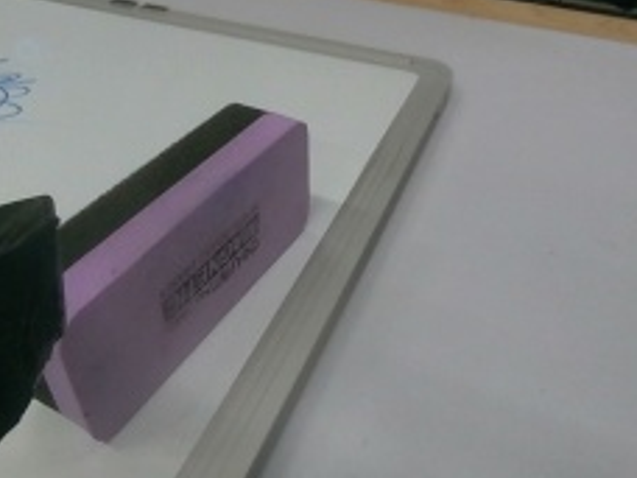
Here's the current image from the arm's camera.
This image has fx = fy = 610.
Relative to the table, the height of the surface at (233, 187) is two inches.
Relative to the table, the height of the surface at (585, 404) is zero inches.
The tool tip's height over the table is four inches.
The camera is seven inches above the table.
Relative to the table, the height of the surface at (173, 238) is two inches.
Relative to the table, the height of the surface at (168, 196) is two inches.
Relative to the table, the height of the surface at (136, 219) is two inches.
